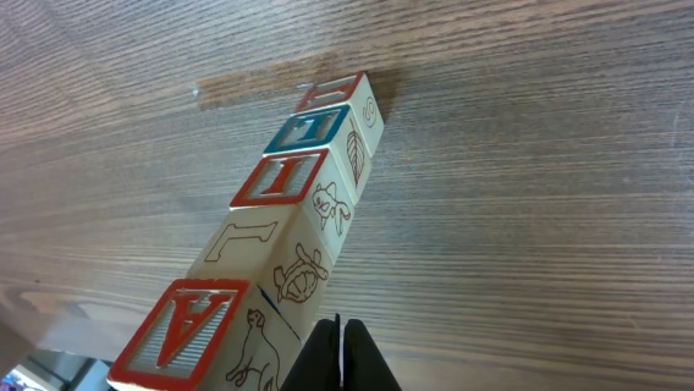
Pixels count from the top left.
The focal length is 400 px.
the camera and the point at column 458, row 334 more than 40 cm apart?
A. Yes
B. No
B.
the camera and the point at column 208, row 111 more than 40 cm apart?
A. Yes
B. No
B.
the camera and the point at column 26, row 191 more than 60 cm apart?
A. No
B. Yes
A.
